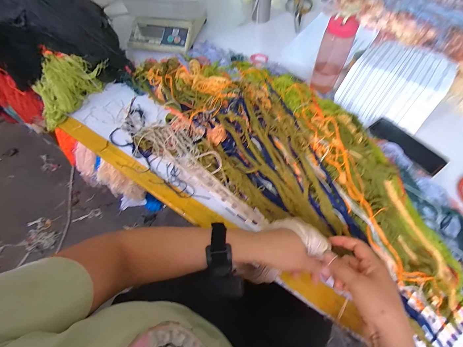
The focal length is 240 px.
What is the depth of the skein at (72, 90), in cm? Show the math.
Endpoints: (53, 53), (53, 131)
True size ≈ 20.0 cm
Apparent size = 131 - 53 = 78 px
Depth = focal length · true size / apparent size = 240 · 20.0 / 78 = 61.5 cm
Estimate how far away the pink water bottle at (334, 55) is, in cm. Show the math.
Endpoints: (350, 16), (322, 94)
True size ≈ 20.1 cm
Apparent size = √((350 - 322)² + (94 - 16)²) = 83 px
Depth = focal length · true size / apparent size = 240 · 20.1 / 83 = 58.1 cm
